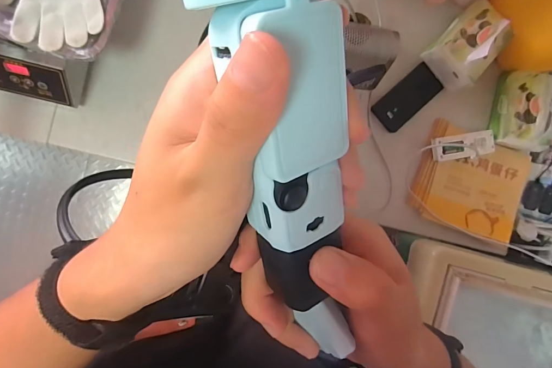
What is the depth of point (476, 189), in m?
0.656
